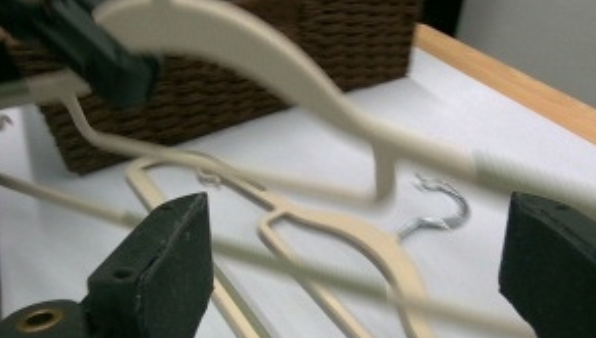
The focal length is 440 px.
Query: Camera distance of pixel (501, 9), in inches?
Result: Its depth is about 60.6 in.
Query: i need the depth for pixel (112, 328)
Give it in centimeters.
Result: Maybe 6.8 cm.
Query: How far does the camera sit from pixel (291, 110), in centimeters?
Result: Roughly 47.1 cm from the viewpoint.
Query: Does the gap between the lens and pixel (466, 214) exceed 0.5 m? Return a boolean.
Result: False
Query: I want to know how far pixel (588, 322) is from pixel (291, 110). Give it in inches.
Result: That's roughly 16.2 in.
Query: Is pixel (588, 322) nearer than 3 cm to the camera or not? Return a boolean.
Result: False
